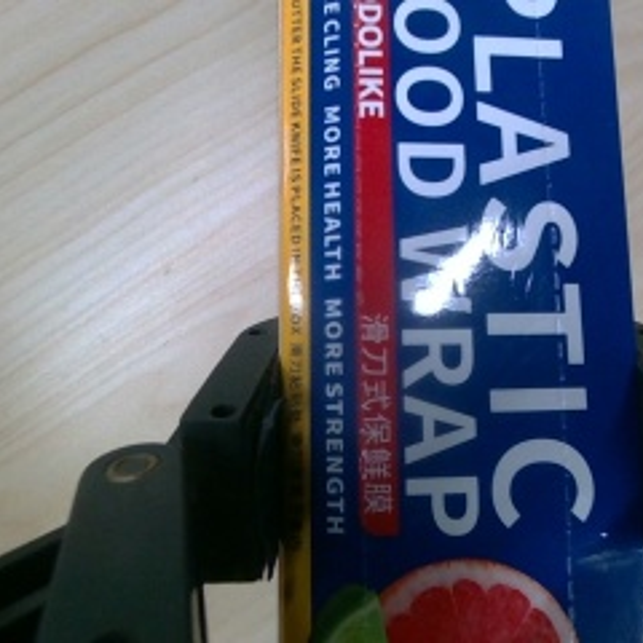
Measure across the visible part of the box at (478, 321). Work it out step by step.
Physical size ≈ 5.2 cm
Edge pixels: (282, 321), (630, 321)
Size in the image = 630 - 282 = 348 px
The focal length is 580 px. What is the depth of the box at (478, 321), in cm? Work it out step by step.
Depth = focal length * physical size / size in the image = 580 * 5.2 / 348 = 8.7 cm
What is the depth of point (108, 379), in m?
0.219
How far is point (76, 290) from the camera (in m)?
0.216
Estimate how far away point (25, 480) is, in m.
0.216
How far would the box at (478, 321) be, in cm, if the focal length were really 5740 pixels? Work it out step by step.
Depth = focal length * physical size / size in the image = 5740 * 5.2 / 348 = 85.8 cm
